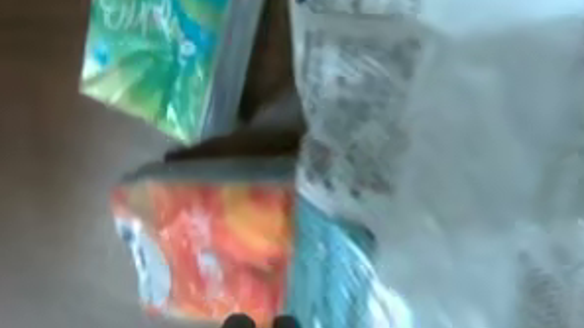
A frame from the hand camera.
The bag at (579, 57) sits 13.1cm from the camera.
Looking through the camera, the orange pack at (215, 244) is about 20.1cm away.
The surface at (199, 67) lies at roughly 18.8cm from the camera.
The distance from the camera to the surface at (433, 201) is 15.0cm.
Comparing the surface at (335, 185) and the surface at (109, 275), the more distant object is the surface at (109, 275).
